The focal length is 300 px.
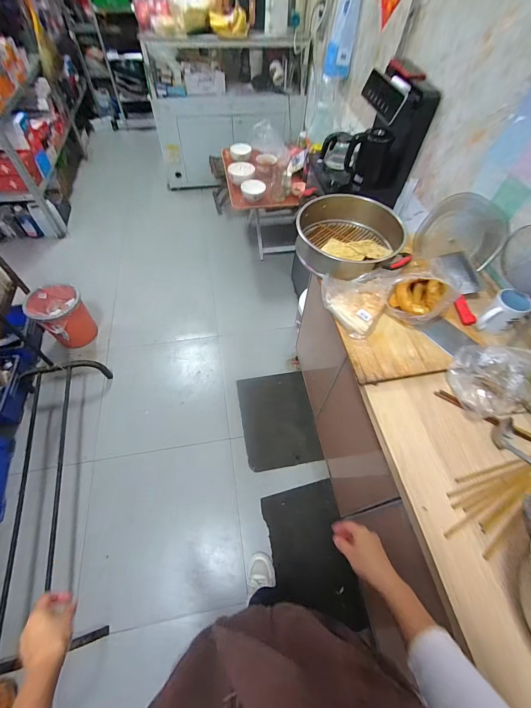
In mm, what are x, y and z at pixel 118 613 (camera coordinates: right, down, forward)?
(-503, 891, 1024)

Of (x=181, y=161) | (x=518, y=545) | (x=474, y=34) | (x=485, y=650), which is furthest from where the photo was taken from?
(x=181, y=161)

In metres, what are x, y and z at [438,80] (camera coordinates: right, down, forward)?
(0.583, -0.919, 1.005)

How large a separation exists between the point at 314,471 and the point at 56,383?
4.258 ft

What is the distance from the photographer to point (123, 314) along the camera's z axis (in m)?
1.732

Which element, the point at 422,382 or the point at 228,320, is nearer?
the point at 422,382

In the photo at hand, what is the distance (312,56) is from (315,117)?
0.630 metres

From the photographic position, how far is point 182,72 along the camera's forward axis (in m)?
2.031

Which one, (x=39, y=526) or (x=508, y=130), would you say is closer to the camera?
(x=508, y=130)

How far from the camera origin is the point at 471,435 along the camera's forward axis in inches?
25.59

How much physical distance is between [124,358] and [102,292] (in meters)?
0.575

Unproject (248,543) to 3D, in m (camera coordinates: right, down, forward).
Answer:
(-0.065, 0.722, 1.140)

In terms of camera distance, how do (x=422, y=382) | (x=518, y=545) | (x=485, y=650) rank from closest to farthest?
1. (x=485, y=650)
2. (x=518, y=545)
3. (x=422, y=382)

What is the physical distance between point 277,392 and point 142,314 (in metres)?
0.928

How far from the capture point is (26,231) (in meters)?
2.069

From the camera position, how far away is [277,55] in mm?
2076

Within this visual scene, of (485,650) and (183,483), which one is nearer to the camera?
(485,650)

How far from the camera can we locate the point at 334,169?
4.286 ft

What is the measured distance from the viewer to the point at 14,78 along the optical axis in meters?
1.838

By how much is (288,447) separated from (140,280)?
1.496m

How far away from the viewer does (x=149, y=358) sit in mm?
1550

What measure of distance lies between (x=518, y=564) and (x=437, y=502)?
150 millimetres

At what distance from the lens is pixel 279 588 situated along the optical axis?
3.501ft
